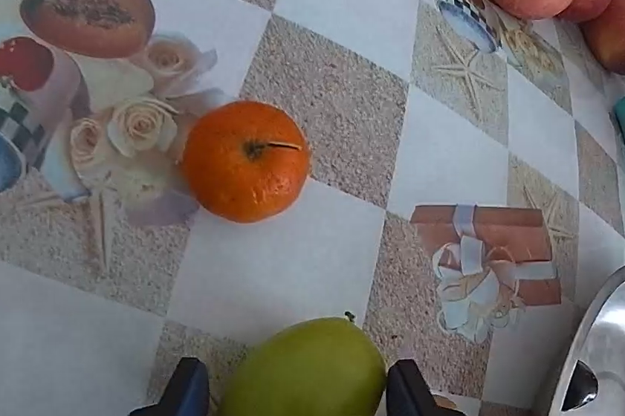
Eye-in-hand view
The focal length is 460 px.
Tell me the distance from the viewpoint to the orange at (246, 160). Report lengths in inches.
Around 4.7 in.
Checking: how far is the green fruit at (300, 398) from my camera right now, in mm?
Depth: 107 mm.
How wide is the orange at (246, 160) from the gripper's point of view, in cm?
Looks like 3.6 cm.
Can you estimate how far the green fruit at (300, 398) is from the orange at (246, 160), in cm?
I get 6.3 cm.
